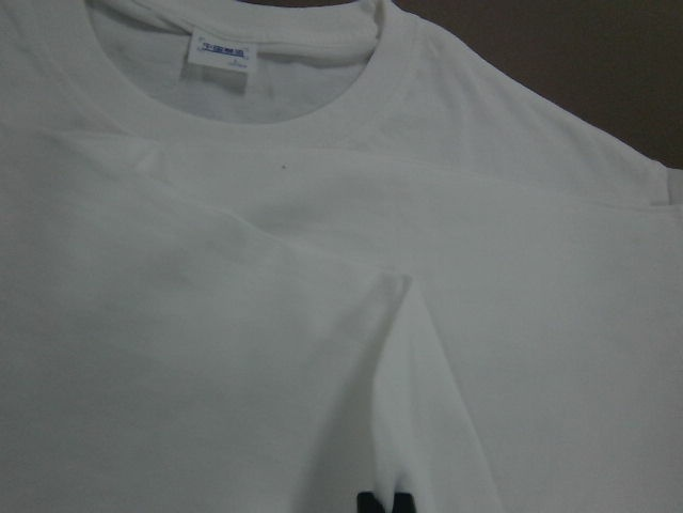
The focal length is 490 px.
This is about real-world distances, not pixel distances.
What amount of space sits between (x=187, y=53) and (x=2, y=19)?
2.98 inches

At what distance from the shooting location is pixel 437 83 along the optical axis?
27.6 cm

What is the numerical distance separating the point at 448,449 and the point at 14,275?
177mm

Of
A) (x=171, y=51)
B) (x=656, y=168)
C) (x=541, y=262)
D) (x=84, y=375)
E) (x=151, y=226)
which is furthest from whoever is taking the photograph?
(x=656, y=168)

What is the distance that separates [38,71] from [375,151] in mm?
151

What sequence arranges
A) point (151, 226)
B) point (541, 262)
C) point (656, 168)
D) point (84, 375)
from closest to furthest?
point (84, 375), point (151, 226), point (541, 262), point (656, 168)

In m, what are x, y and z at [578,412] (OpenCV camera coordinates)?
(0.110, 0.073, 0.230)

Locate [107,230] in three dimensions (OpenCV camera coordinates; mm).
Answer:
(-91, -10, 191)

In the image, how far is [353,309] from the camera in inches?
8.35

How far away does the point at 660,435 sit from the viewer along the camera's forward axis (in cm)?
23.7

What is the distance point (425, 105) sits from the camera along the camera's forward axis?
26.7 cm

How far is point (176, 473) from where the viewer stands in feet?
0.553

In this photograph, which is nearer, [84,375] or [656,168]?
[84,375]

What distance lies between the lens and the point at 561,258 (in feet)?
0.855

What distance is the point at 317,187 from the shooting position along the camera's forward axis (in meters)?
0.228

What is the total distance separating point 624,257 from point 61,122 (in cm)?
28.9

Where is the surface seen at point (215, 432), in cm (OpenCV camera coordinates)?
(-4.6, 6.4, 17.7)

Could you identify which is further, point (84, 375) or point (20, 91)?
point (20, 91)

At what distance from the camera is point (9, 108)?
197 millimetres

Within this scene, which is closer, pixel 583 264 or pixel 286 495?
pixel 286 495

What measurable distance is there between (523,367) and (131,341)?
17.0 cm

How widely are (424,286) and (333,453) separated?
83 millimetres

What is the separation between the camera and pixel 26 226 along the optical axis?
183 mm
